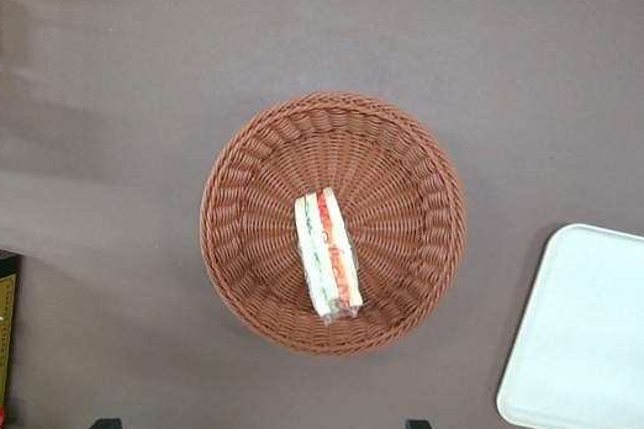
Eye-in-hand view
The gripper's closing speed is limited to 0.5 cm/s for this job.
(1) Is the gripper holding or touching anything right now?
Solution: No, the gripper doesn't appear to be holding or touching anything.
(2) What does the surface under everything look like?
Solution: It is a plain, flat, grey-brown surface.
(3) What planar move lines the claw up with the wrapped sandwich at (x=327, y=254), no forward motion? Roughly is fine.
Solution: Right: 4 centimeters, up: 2 centimeters
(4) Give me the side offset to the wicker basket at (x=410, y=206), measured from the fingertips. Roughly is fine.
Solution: Right: 14 centimeters
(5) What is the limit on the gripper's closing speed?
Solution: The closing speed is limited to 0.5 cm/s.
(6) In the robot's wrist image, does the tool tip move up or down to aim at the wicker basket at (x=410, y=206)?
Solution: Up
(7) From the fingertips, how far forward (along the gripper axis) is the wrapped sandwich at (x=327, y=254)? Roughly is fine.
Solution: 34 centimeters
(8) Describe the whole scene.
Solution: A round brown wicker basket sits near the middle of a grey-brown surface, with a wrapped sandwich inside it. Part of a pale tray shows at the lower right, and part of a black and yellow object shows at the left edge. Two dark tips, probably the gripper's, are just visible along the bottom.
